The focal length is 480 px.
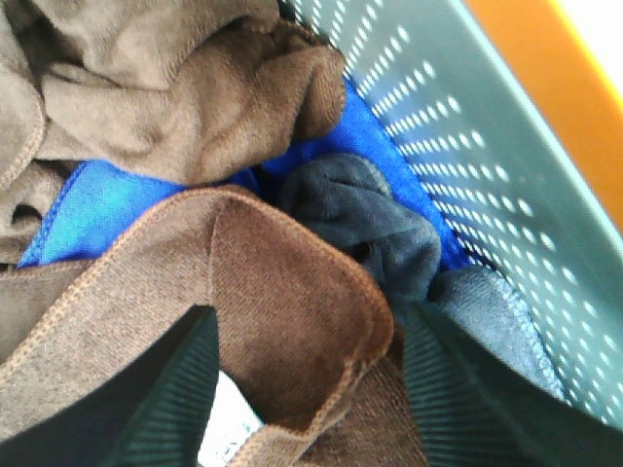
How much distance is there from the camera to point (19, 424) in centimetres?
16.8

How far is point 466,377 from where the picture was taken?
0.084 metres

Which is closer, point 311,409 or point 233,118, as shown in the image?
point 311,409

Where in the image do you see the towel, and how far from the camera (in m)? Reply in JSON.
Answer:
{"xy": [273, 277], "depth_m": 0.167}

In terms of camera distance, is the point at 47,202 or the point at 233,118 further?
the point at 47,202

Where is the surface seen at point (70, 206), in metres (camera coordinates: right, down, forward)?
(-0.099, -0.002, 0.200)

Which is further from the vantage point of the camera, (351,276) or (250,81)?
(250,81)

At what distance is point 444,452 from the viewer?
0.096 m

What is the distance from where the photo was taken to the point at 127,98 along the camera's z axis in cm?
17.9

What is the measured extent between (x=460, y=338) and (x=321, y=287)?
6.8 cm

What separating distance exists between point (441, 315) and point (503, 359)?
90 millimetres

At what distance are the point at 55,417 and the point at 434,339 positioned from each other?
0.225ft

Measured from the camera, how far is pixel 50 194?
205 mm

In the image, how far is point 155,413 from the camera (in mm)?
76

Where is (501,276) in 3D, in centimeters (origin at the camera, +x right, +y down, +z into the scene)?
(7.4, 2.5, 18.6)

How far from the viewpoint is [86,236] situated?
7.68 inches

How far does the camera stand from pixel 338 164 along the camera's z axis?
0.647ft

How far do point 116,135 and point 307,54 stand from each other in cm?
7.9
